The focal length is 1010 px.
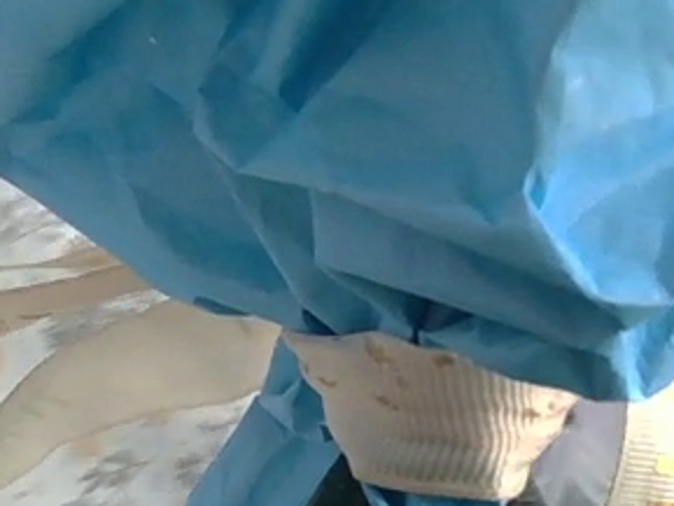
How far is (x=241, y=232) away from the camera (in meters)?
0.100

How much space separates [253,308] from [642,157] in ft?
0.143

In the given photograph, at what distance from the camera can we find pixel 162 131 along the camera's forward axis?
9.8 cm

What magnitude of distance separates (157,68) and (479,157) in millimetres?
32

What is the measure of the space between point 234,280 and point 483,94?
3.6cm

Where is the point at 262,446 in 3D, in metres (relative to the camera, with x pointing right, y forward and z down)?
(-0.010, 0.139, 0.027)

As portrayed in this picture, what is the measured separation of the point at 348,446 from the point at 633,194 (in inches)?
1.73

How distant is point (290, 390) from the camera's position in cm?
13.3

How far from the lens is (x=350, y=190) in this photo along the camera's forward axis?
0.270ft

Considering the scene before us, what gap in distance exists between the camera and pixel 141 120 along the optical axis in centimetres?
9.8

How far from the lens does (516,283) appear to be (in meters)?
0.084

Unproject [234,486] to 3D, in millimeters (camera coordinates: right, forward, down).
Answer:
(-14, 141, 33)

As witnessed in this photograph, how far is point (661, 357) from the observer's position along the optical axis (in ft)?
0.282

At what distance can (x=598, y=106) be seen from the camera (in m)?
0.074

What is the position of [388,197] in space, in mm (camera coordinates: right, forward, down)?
(4, 81, -4)

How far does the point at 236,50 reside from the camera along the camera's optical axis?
0.285 ft

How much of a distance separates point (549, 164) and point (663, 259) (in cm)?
1.4

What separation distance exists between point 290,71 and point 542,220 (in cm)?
2.5
